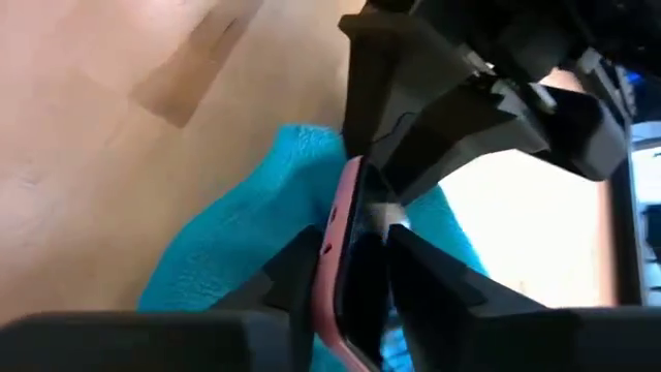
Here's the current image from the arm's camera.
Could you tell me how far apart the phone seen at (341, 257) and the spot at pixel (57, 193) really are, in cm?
7.8
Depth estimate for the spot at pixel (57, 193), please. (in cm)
8.9
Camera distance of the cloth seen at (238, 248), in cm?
10.9
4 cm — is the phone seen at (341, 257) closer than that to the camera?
no
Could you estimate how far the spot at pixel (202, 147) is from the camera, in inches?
4.5
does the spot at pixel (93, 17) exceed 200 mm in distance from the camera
no
